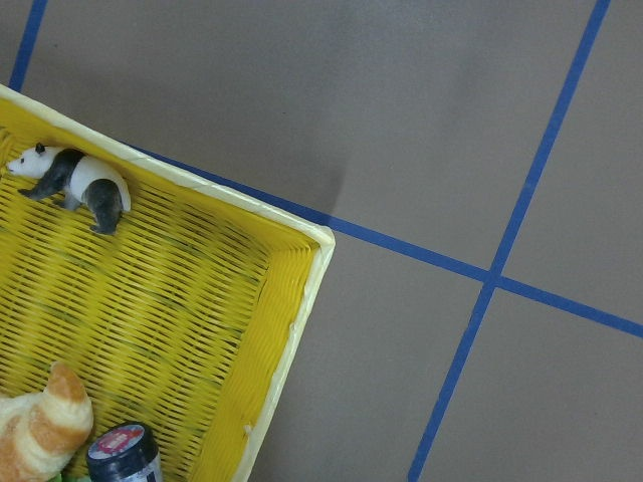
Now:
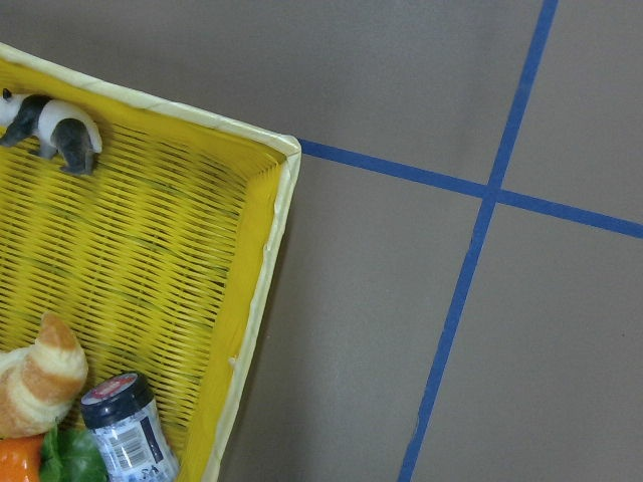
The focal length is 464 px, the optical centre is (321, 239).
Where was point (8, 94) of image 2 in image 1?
[41, 149]
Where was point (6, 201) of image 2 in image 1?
[22, 246]
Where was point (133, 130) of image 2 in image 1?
[161, 190]
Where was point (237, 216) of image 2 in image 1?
[256, 282]
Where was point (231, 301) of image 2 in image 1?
[247, 367]
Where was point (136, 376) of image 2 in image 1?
[142, 428]
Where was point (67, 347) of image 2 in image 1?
[77, 399]
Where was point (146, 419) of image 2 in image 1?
[151, 474]
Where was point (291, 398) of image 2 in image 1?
[289, 454]
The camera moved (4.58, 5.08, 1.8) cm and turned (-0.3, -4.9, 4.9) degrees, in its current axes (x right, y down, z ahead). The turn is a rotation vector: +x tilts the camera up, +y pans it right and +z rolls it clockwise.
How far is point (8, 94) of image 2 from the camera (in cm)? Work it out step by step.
Match in image 1: (41, 149)
Lens distortion: small
Without the rotation = (41, 149) rotated by (0.3, 4.9, -4.9) degrees = (86, 172)
Parallax in x = 86 - 8 = 78 px
Pixels from centre = 86 - 321 = -235 px
Depth = (focal length * move right - pixels from centre * move ahead) / parallax = (464 * 4.58 - (-235) * 1.8) / 78 = (2125.12 - (-423)) / 78 = 2548.12 / 78 = 32.7 cm
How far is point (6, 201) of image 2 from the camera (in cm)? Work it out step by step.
Match in image 1: (22, 246)
Lens distortion: small
Without the rotation = (22, 246) rotated by (0.3, 4.9, -4.9) degrees = (77, 266)
Parallax in x = 77 - 6 = 71 px
Pixels from centre = 77 - 321 = -244 px
Depth = (focal length * move right - pixels from centre * move ahead) / parallax = (464 * 4.58 - (-244) * 1.8) / 71 = (2125.12 - (-439.2)) / 71 = 2564.32 / 71 = 36.1 cm
